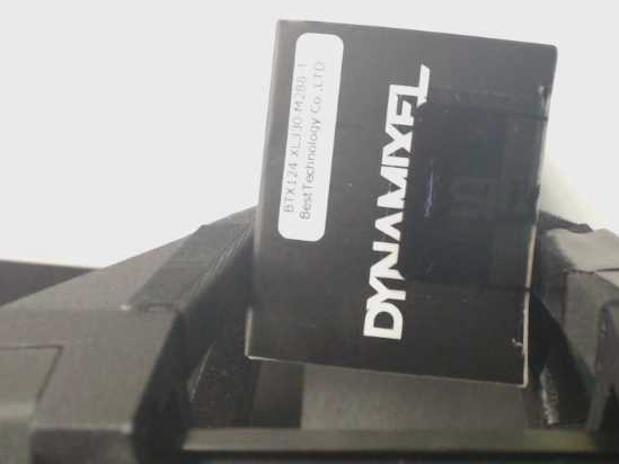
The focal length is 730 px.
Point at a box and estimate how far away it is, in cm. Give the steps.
Location: (397, 215)
Edge pixels: (384, 369), (416, 32)
Apparent size = √((416 − 384)² + (369 − 32)²) = 339 px
Physical size ≈ 5.8 cm
Distance = focal length × physical size / apparent size = 730 × 5.8 / 339 = 12.5 cm
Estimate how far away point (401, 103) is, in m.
0.12
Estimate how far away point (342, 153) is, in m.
0.13
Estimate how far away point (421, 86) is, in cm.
12.5
